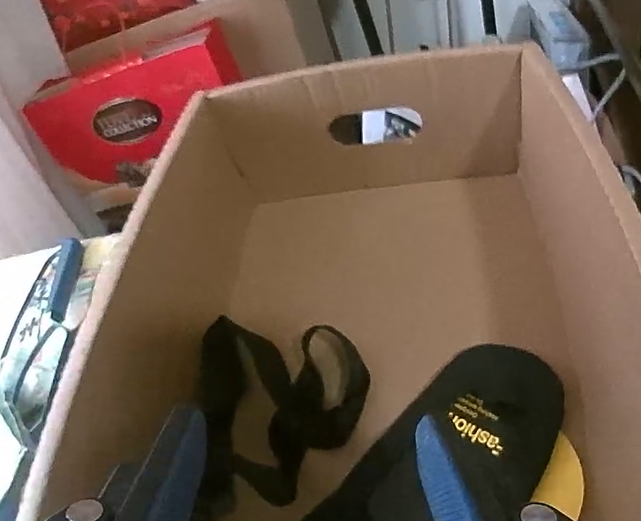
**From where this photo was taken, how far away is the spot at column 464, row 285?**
12.1 in

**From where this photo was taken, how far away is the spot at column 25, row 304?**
15.8 in

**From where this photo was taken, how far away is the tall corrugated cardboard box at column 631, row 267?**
6.6 in

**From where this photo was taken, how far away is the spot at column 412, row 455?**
9.3 in

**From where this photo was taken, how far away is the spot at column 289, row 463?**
10.0 in

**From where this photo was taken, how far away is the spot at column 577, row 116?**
9.0 in

